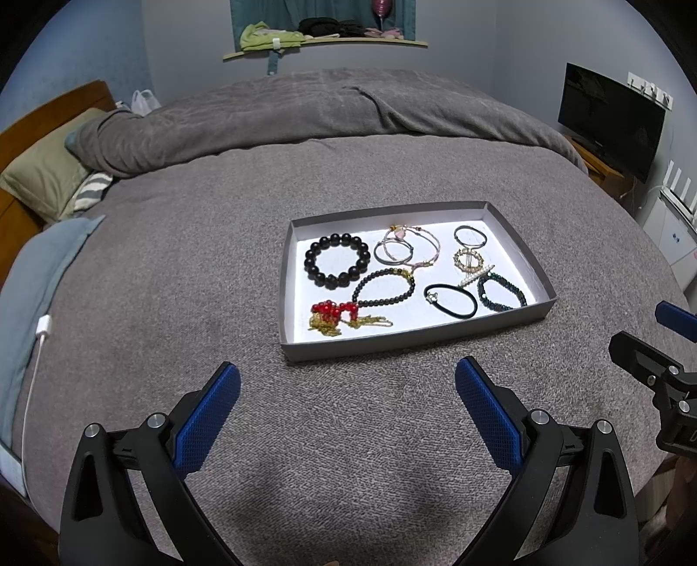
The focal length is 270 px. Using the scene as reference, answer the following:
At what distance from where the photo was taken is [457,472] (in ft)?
0.539

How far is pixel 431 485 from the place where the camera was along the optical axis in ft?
0.526

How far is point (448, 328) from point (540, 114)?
84.05 inches

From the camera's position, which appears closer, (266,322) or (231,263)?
(266,322)

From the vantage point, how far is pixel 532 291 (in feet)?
0.904

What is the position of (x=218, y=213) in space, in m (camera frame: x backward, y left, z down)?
(-0.432, 0.235, -0.136)

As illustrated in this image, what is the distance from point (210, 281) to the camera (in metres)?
0.325

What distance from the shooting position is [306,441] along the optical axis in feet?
0.643

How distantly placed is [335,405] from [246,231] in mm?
292

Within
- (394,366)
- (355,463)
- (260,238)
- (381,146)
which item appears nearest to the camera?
(355,463)

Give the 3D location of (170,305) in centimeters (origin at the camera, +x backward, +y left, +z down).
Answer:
(-30.0, 23.7, 2.3)

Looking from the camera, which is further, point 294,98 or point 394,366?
point 294,98

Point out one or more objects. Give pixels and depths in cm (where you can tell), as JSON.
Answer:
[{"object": "folded duvet", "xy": [305, 109], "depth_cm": 61.3}, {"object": "large black bead bracelet", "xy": [338, 260]}, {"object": "black hair tie", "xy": [451, 301]}, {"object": "shallow grey tray", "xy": [301, 351], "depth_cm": 23.2}, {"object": "grey blanket", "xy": [218, 261], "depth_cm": 34.8}, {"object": "TV", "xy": [610, 118]}]

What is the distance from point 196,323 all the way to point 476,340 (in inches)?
12.42

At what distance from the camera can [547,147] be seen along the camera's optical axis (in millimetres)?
629

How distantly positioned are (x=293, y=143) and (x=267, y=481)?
71.0cm

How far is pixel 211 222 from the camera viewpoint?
1.359 ft

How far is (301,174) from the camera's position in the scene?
1.642 feet
